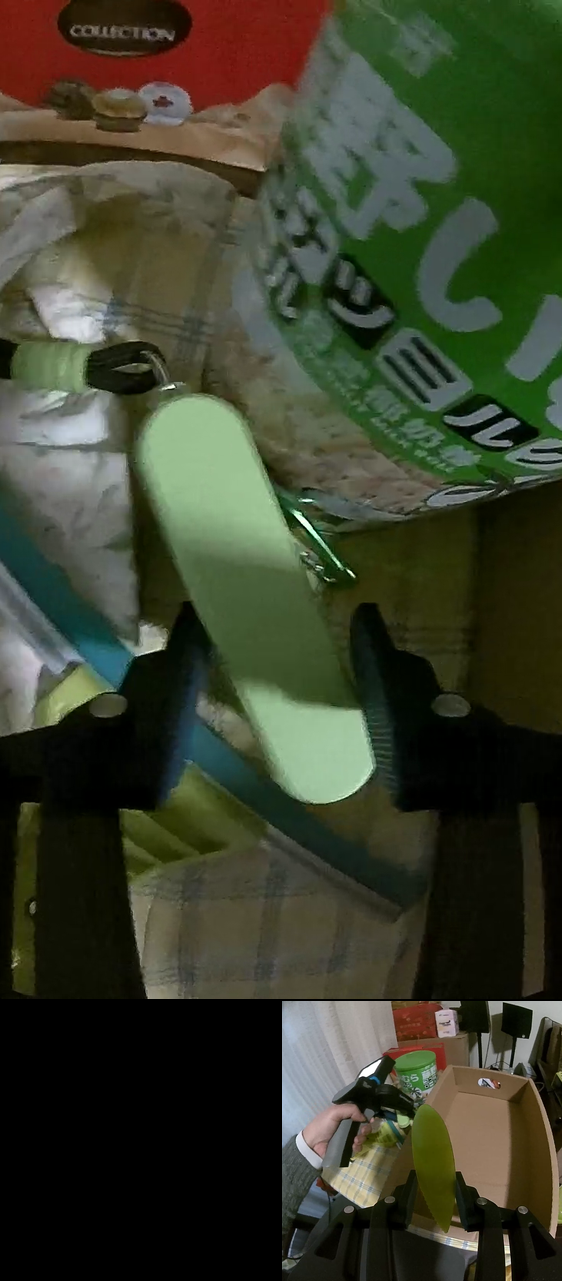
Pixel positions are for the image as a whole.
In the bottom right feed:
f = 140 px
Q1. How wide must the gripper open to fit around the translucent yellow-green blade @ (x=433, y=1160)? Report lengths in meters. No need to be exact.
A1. 0.03 m

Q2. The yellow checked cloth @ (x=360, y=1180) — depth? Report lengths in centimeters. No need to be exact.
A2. 27 cm

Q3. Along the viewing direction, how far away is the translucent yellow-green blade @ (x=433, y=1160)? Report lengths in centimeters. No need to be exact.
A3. 11 cm

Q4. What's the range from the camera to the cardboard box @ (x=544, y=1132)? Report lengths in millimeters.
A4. 187 mm

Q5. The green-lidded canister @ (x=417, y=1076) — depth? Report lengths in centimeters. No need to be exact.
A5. 27 cm

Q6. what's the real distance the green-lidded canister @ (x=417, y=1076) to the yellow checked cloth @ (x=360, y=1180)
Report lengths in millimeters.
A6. 259 mm

